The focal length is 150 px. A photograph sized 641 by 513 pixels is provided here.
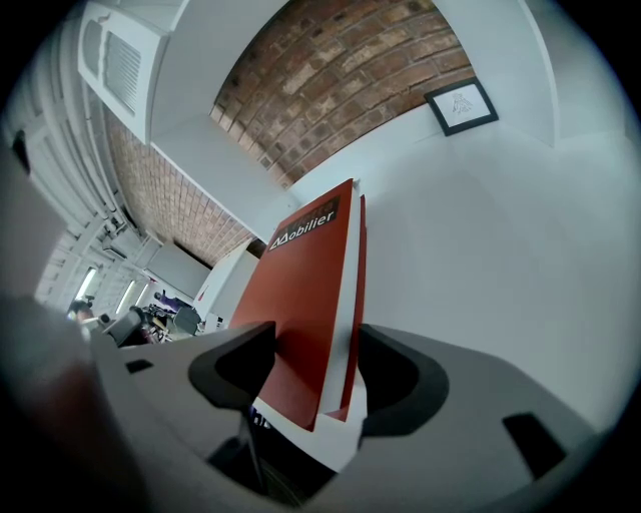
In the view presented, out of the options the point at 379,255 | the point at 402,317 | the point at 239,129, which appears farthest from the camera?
the point at 239,129

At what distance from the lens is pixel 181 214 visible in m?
1.096

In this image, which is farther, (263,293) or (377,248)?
(377,248)

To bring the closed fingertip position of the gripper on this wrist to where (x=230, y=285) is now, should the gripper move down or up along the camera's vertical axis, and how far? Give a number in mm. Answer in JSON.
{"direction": "down", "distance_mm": 149}

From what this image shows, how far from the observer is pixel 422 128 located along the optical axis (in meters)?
0.275

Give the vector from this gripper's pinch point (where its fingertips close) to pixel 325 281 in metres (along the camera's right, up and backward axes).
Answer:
(0.012, 0.033, -0.001)

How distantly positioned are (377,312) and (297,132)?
0.575 metres

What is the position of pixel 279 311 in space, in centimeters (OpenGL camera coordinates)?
(-3.1, -4.7, -11.5)

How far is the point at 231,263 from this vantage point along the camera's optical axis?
3.253 ft

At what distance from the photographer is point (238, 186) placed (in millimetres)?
422

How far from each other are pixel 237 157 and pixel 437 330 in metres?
0.634

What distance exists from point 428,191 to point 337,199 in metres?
0.165

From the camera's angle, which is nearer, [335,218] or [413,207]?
[335,218]

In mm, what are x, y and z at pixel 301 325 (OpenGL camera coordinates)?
(-11, -50, -98)

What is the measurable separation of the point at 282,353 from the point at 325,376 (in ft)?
0.125

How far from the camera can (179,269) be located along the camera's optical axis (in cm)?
170.3

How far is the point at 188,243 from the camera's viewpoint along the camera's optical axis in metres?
1.607

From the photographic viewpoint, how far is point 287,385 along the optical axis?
7.5 cm

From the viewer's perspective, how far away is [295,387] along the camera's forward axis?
72mm

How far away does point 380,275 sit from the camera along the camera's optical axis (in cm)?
17.8

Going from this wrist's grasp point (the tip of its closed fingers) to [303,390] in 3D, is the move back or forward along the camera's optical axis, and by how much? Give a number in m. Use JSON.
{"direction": "back", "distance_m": 0.038}

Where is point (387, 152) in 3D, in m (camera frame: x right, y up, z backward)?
(0.188, 0.273, -0.353)

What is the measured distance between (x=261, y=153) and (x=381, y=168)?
0.473m

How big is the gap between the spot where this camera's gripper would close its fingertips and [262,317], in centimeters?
4.5

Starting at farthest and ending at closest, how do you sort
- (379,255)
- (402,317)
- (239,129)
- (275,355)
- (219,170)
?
1. (239,129)
2. (219,170)
3. (379,255)
4. (402,317)
5. (275,355)

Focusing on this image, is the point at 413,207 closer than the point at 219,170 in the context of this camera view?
Yes

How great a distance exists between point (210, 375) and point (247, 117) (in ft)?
2.269
